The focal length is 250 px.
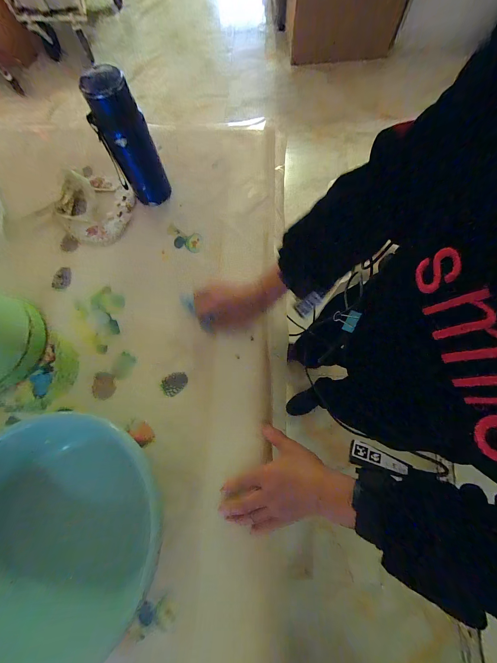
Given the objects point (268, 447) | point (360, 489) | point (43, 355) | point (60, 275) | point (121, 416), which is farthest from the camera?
point (60, 275)

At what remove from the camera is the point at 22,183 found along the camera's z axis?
2.132 ft

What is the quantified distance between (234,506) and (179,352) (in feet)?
0.80

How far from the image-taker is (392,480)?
0.932 ft

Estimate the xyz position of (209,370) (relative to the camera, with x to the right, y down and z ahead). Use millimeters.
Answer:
(-66, 67, 417)

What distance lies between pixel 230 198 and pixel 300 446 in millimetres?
486

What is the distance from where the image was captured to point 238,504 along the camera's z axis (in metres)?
0.33

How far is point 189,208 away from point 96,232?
0.19 m

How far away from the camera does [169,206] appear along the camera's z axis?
51.0 centimetres

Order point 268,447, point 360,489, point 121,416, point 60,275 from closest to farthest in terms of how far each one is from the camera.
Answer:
point 360,489, point 268,447, point 121,416, point 60,275

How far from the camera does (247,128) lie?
604 mm

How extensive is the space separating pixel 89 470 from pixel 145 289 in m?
0.30

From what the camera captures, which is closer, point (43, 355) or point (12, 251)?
point (43, 355)

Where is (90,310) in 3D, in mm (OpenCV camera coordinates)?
(-288, -37, 453)

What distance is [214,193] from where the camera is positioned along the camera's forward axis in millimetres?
526

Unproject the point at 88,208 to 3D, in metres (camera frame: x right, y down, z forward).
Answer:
(-0.331, -0.253, 0.516)

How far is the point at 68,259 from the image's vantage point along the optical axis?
19.20 inches

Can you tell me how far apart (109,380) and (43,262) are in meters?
0.29

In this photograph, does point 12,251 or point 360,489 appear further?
point 12,251

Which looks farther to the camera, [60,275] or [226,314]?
[60,275]

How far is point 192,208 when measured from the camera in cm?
51.7

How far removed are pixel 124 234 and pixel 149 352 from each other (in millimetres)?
253

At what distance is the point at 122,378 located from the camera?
41.0 cm
